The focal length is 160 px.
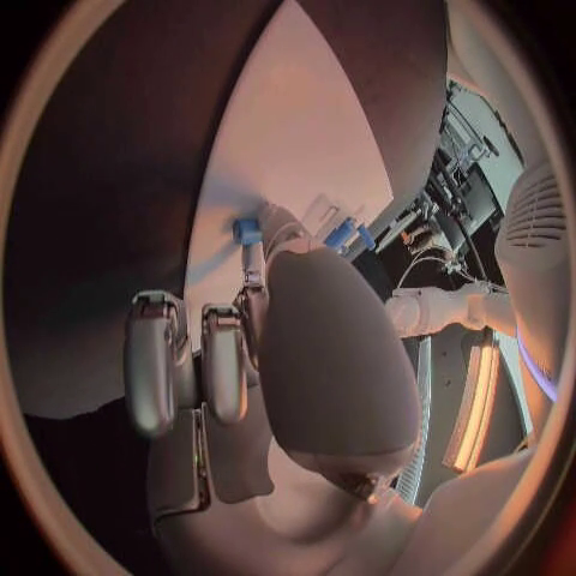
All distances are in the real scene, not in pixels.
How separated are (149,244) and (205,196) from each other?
0.042m

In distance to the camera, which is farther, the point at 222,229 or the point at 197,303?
the point at 197,303

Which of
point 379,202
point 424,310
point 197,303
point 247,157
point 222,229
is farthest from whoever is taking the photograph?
point 424,310

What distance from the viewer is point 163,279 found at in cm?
10.3

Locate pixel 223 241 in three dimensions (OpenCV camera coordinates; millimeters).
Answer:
(-44, -27, 113)

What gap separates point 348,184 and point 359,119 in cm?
6.7

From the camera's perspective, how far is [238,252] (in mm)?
135

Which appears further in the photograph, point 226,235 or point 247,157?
point 226,235

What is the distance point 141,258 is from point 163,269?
21 mm

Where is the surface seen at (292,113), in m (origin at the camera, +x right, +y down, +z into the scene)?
(0.005, -0.072, 0.065)

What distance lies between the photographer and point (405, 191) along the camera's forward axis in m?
0.324

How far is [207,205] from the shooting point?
8.0 centimetres

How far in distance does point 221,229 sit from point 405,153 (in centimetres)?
25.9

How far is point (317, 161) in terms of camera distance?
103 mm

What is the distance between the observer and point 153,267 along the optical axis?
0.088 metres

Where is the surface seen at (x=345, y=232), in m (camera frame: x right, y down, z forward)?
(0.072, -0.052, 0.177)

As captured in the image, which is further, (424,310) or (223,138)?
(424,310)

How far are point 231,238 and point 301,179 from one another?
2.50 inches

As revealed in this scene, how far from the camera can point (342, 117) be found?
0.262 feet

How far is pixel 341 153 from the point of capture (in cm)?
10.8

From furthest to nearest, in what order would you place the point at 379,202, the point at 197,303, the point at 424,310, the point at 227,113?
the point at 424,310 > the point at 379,202 > the point at 197,303 > the point at 227,113

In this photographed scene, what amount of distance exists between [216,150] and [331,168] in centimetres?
9.7

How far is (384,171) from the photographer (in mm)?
173
